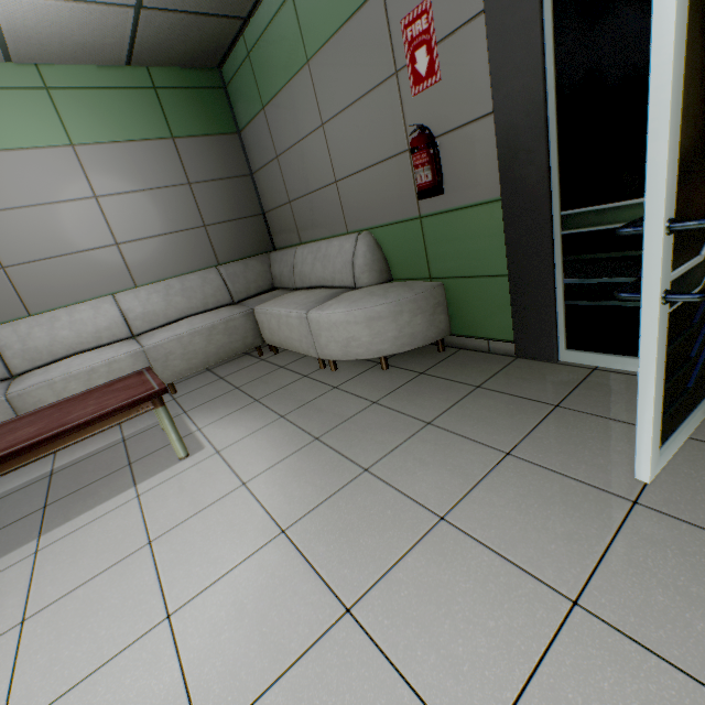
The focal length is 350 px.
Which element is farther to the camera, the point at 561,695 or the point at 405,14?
the point at 405,14

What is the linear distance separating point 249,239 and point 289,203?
2.80 ft

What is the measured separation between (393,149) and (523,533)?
2.75m

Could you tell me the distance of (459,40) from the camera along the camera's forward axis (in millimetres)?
2123

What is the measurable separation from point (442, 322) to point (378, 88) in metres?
1.86

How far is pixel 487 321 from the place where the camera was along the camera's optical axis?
2748mm

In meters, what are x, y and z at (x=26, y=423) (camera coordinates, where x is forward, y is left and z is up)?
(2.22, 2.05, -0.45)

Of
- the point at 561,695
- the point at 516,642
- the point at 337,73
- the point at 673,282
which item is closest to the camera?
the point at 561,695

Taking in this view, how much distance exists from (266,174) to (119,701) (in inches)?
187

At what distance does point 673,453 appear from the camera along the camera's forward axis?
1455 millimetres

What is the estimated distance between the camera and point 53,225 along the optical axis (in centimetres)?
360

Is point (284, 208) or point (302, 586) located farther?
point (284, 208)

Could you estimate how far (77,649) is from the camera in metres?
1.30

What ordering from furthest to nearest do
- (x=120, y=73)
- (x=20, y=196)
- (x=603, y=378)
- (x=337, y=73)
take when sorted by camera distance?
(x=120, y=73) > (x=20, y=196) > (x=337, y=73) > (x=603, y=378)

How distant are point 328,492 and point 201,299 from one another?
334 cm

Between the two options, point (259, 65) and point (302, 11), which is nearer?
point (302, 11)

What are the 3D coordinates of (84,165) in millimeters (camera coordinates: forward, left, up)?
(3678, 2799, 1948)

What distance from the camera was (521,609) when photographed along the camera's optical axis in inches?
42.3

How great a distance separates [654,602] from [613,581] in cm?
10

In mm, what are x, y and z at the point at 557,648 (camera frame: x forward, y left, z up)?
(967, -564, -812)

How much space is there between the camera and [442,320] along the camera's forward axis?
2.90 meters

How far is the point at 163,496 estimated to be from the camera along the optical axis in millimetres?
2064

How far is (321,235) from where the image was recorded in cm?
404
